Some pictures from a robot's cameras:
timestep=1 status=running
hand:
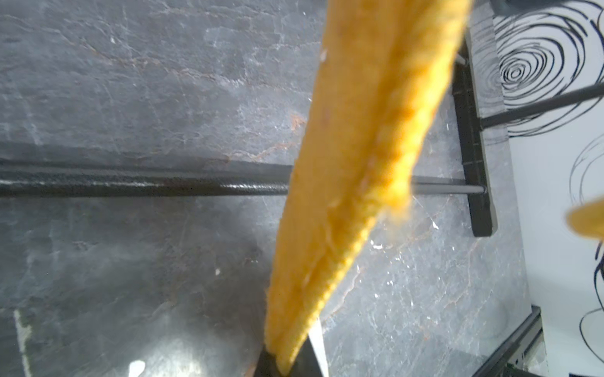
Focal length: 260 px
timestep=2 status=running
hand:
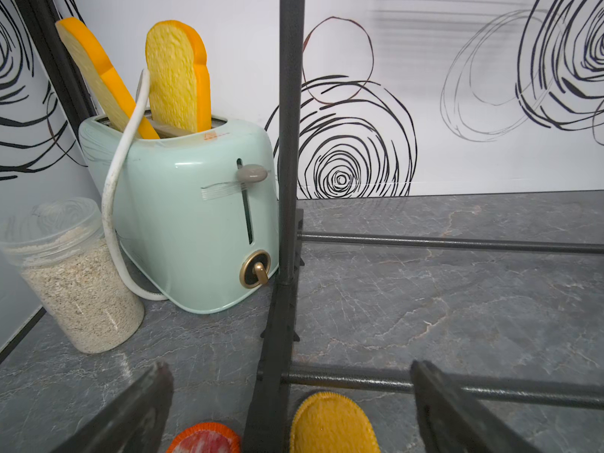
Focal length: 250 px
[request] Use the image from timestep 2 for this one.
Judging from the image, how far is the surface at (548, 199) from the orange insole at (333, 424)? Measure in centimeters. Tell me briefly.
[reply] Best guess: 56 cm.
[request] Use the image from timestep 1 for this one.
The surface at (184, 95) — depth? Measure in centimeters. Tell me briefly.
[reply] Estimated at 15 cm.
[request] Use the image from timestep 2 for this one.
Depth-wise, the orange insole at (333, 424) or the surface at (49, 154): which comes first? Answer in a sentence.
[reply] The orange insole at (333, 424) is in front.
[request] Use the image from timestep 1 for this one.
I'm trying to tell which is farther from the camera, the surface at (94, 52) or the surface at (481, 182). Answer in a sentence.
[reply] The farther one is the surface at (481, 182).
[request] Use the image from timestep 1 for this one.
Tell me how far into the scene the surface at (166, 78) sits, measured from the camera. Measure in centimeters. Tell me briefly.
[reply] Depth: 14 cm.
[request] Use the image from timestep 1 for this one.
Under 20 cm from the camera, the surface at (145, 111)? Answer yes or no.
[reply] Yes
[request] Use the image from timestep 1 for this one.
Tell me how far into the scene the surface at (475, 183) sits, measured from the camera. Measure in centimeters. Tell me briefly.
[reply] Somewhere near 41 cm.
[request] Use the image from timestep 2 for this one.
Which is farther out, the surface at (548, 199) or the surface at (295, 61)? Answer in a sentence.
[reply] The surface at (548, 199) is further away.
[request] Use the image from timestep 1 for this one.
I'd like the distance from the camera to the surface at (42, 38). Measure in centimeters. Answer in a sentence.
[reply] It's about 11 cm away.
